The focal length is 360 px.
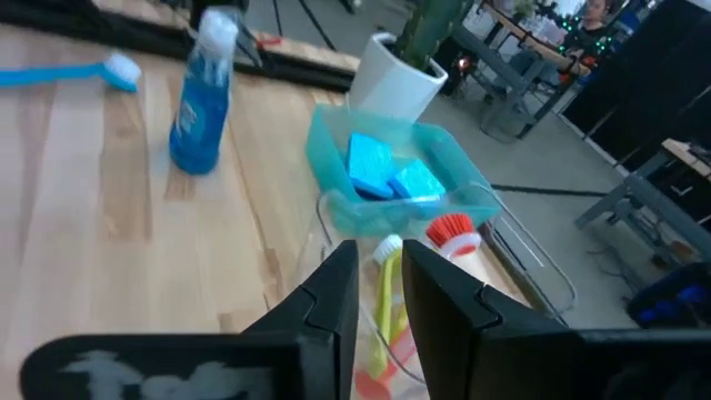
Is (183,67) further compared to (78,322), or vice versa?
(183,67)

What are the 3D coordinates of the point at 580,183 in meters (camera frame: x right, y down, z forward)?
(2.186, -0.131, 3.456)

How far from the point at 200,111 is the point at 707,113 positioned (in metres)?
4.845

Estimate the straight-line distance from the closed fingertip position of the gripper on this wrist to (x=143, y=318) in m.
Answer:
0.250

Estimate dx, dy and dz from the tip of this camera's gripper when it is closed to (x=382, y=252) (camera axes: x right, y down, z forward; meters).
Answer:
(0.021, 0.042, 0.288)

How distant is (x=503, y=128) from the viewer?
11.837 feet

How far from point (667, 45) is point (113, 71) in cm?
510.6

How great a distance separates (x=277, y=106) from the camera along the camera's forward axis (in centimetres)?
57.1

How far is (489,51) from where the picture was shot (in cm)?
331.8

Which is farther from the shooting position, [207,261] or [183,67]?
[183,67]

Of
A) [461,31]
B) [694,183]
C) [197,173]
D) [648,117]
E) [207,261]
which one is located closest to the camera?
[207,261]

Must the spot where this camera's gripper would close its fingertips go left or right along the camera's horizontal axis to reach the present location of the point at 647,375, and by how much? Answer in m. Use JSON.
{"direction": "right", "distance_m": 0.019}

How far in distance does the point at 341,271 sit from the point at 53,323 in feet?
0.891

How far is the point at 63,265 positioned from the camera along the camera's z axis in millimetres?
277

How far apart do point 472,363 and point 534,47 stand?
141.97 inches

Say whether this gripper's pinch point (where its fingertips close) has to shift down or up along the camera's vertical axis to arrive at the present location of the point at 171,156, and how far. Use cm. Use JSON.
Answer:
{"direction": "up", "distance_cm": 6.4}

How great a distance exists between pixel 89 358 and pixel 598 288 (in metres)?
2.798

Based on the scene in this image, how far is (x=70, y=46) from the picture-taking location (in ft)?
1.503

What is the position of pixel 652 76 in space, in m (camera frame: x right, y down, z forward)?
(3.228, -1.309, 3.857)

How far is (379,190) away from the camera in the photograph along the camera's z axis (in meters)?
0.449

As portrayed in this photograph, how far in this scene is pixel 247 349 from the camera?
0.116ft

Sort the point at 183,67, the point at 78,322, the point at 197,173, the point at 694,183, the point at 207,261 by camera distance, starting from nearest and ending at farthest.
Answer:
the point at 78,322
the point at 207,261
the point at 197,173
the point at 183,67
the point at 694,183

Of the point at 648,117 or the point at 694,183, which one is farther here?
the point at 648,117

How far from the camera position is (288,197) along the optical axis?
438 millimetres

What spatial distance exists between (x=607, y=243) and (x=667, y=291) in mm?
735

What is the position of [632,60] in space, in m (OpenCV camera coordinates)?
(3.132, -1.535, 4.010)

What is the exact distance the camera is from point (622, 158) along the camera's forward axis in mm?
4096
